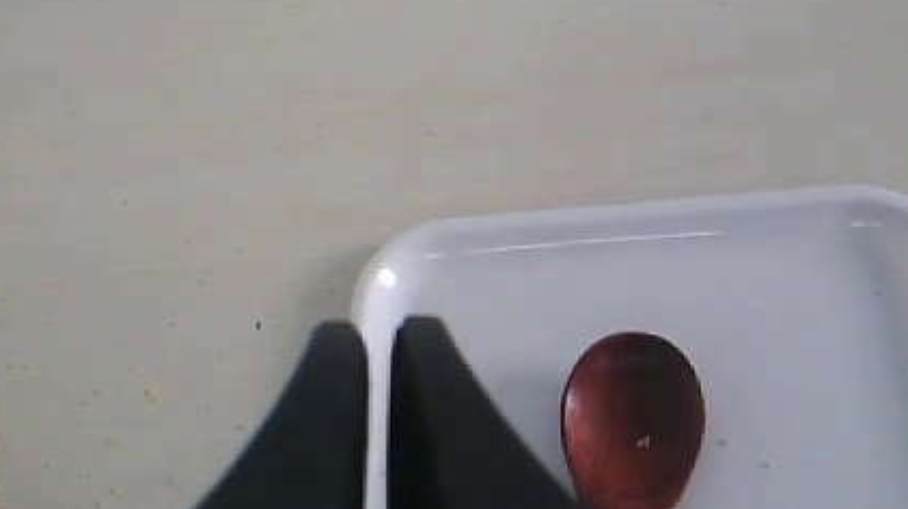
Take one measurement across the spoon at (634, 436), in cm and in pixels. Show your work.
Physical size: about 4.1 cm
Endpoints: (562, 400), (695, 467)
Size in the image = sqrt((695 - 562)^2 + (467 - 400)^2) = 149 px
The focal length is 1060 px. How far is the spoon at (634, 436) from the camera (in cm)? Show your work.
Distance = focal length * physical size / size in the image = 1060 * 4.1 / 149 = 29.2 cm
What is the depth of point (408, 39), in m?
0.48
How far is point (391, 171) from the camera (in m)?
0.43
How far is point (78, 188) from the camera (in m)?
0.48
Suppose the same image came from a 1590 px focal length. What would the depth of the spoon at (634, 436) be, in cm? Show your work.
Distance = focal length * physical size / size in the image = 1590 * 4.1 / 149 = 43.8 cm
